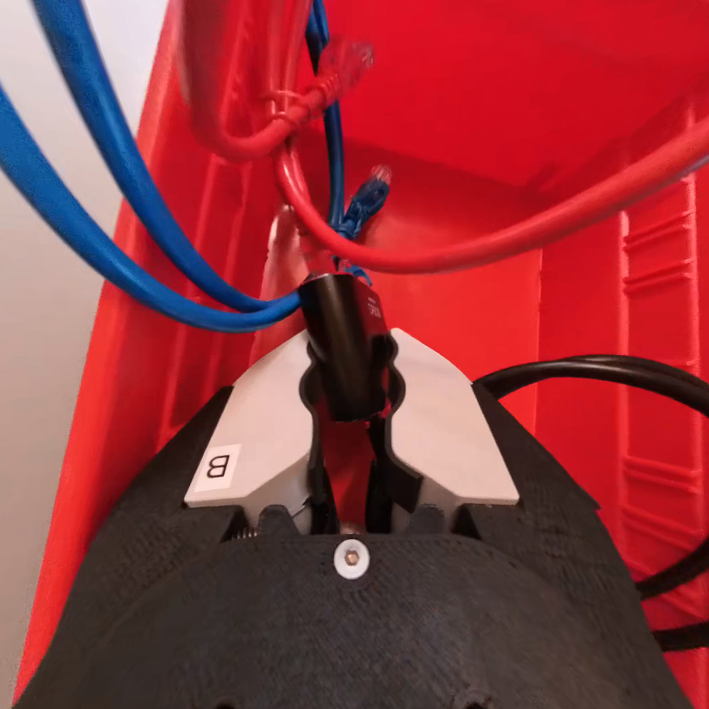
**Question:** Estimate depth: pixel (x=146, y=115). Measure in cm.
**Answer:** 7 centimetres.

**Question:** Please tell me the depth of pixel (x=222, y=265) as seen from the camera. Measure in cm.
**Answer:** 11 centimetres.

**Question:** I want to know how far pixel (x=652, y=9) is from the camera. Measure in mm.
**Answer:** 117 millimetres.

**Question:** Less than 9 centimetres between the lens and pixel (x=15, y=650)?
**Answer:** No.

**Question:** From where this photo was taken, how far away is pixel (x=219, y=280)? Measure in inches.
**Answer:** 3 inches.

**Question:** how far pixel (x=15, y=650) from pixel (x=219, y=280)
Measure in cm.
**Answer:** 20 centimetres.

